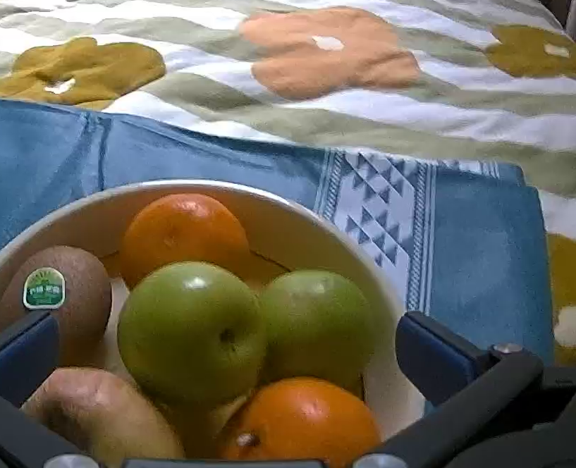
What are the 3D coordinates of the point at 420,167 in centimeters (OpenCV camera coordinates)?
(8.5, -4.1, 32.7)

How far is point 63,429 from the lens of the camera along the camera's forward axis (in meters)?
0.14

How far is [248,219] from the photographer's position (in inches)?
10.40

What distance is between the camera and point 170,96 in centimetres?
67.9

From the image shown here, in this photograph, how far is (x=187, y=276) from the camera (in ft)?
0.60

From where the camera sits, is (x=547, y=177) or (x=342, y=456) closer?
(x=342, y=456)

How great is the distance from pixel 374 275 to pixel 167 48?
63.1cm

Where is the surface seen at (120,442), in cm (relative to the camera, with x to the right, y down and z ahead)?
(-4.9, 6.4, 14.5)

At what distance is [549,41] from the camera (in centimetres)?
84.8

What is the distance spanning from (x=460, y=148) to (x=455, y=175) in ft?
1.15

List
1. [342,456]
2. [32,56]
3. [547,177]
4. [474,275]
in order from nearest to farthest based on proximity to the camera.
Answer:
[342,456] → [474,275] → [547,177] → [32,56]

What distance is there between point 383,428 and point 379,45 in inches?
27.95

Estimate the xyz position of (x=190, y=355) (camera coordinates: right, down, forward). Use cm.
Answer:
(-3.1, 4.1, 16.9)

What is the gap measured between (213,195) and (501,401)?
0.20m

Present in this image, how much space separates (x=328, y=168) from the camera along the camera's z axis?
32.9 cm

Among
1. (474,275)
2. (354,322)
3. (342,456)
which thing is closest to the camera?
(342,456)

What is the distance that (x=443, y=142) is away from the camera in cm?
65.6

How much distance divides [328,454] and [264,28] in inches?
29.87

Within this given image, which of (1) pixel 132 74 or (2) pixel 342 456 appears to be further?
(1) pixel 132 74

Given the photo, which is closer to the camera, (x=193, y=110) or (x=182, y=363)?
(x=182, y=363)

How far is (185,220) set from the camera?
22.4cm

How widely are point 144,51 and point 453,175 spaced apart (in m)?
0.57

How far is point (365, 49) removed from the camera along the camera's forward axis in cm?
78.2
